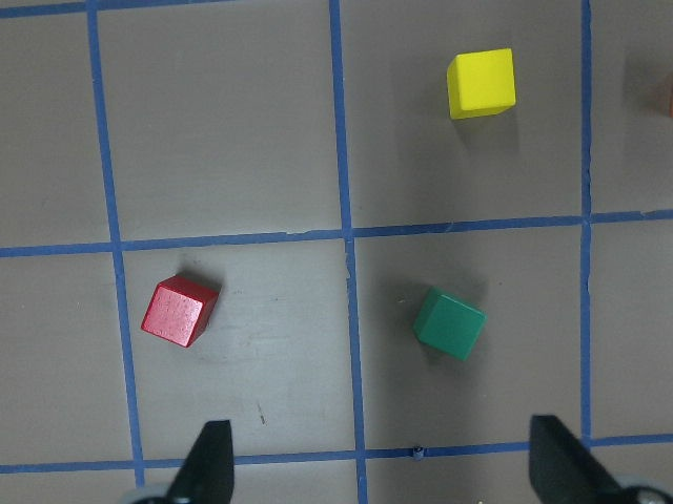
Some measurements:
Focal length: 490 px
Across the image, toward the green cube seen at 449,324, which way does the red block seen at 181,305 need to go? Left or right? right
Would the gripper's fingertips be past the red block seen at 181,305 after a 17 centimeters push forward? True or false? false
